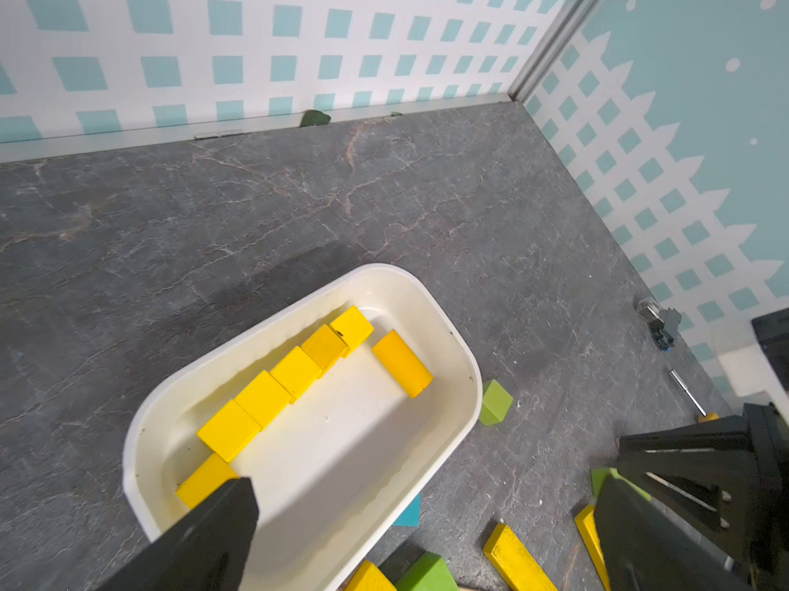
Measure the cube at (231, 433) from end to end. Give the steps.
True span ≈ 3.1 cm
Edge pixels: (214, 415), (245, 447)
Span in the image = √((245 - 214)² + (447 - 415)²) = 45 px
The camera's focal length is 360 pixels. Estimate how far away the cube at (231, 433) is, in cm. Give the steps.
Depth = focal length × true span / span in the image = 360 × 3.1 / 45 = 24.8 cm
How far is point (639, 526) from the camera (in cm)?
7.8
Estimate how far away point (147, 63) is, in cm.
32.9
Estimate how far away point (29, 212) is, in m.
0.28
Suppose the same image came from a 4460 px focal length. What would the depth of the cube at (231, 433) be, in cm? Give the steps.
Depth = focal length × true span / span in the image = 4460 × 3.1 / 45 = 307.2 cm
